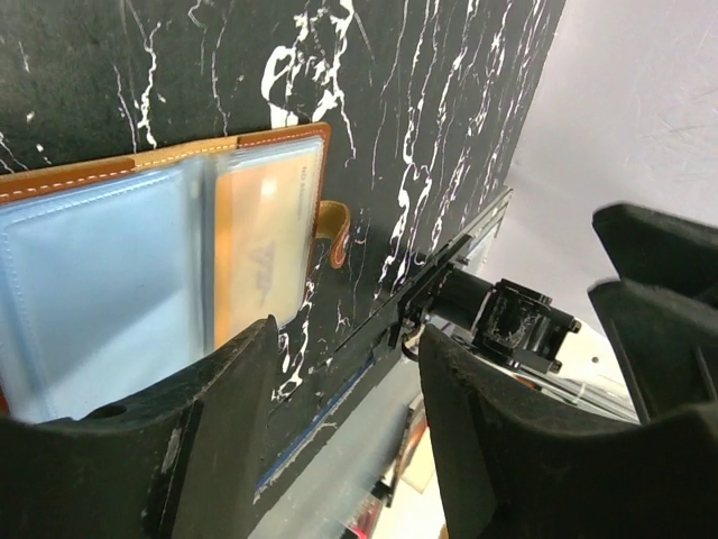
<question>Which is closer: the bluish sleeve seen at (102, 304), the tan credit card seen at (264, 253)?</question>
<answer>The bluish sleeve.</answer>
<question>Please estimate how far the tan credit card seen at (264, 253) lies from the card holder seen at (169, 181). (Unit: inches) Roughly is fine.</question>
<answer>~2 inches.</answer>
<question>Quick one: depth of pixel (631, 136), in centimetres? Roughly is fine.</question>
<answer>~59 centimetres.</answer>
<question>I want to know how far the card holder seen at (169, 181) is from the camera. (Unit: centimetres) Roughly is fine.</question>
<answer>~13 centimetres.</answer>
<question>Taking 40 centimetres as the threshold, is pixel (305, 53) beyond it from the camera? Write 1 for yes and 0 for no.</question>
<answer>0</answer>
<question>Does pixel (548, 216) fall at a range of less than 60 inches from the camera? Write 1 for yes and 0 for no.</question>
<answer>1</answer>
